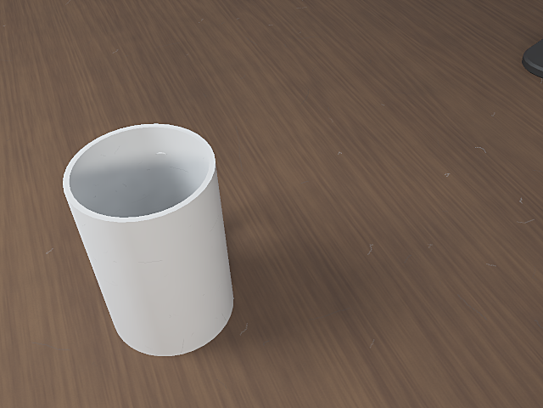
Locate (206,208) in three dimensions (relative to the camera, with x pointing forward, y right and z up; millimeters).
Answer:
(292, -32, -2)

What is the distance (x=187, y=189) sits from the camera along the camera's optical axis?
349 millimetres

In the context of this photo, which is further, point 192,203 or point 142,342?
point 142,342

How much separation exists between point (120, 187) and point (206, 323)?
92 millimetres

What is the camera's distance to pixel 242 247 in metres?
0.41

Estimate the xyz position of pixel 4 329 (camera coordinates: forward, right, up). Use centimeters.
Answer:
(36.4, -16.4, -7.7)

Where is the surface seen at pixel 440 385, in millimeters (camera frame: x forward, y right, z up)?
(326, 93, -99)

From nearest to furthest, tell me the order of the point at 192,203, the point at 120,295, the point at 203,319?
1. the point at 192,203
2. the point at 120,295
3. the point at 203,319

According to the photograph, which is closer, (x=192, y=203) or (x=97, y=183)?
(x=192, y=203)

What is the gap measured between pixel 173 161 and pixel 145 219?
0.243ft

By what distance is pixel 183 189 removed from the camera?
13.79 inches

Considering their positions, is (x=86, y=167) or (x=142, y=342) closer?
(x=86, y=167)

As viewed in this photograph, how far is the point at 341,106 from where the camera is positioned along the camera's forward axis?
52.3 centimetres

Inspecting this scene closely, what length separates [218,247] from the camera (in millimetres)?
319

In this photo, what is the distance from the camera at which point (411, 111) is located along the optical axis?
51.3 cm

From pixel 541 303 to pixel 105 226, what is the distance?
0.26 metres

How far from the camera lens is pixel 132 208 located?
356 millimetres

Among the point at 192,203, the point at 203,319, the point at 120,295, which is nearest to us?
the point at 192,203

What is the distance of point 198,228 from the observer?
29.3 cm

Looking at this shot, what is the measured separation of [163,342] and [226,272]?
5.3cm

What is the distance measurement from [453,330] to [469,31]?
1.233ft

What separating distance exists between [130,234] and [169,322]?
71mm

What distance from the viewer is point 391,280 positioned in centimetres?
38.0
